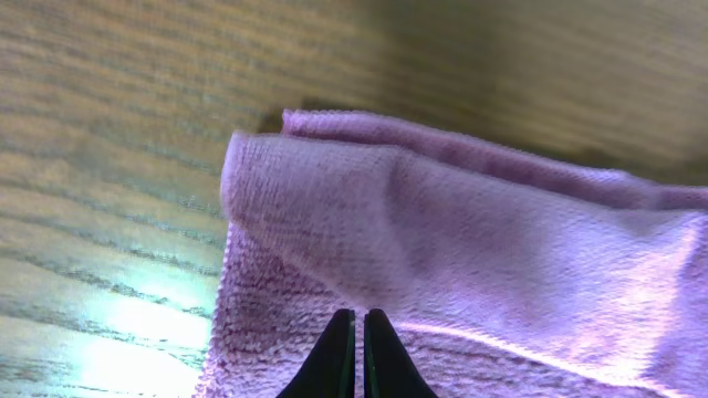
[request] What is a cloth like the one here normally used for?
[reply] Wiping or drying things
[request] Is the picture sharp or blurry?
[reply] It is somewhat blurry and grainy, with a bright glare at the lower left.
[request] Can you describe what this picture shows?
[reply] A folded pinkish-purple cloth lies on a wooden surface, with dark gripper tips at the bottom edge.
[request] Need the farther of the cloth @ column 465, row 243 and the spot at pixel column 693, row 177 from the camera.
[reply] the spot at pixel column 693, row 177
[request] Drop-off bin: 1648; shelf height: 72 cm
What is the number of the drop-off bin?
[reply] 1648
